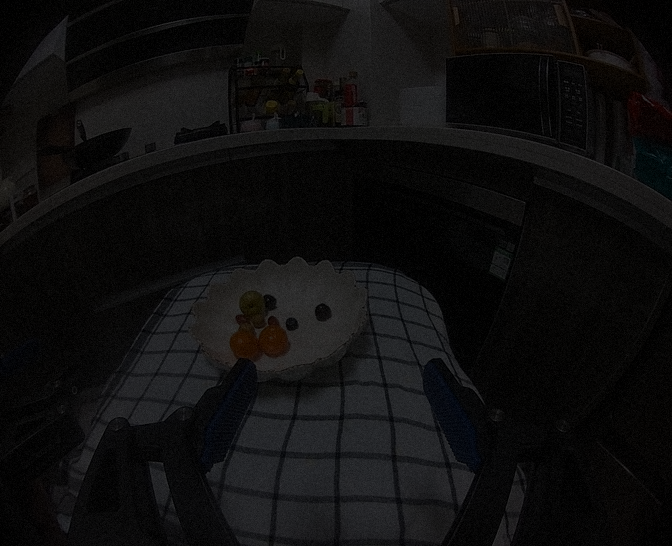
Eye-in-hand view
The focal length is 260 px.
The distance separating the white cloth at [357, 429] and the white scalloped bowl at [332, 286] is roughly 27 cm.
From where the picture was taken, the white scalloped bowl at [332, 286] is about 48 cm away.
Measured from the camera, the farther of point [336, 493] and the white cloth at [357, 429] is the white cloth at [357, 429].
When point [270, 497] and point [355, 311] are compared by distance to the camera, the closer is point [270, 497].
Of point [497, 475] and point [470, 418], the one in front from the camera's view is point [497, 475].
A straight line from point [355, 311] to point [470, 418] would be 34 cm long.
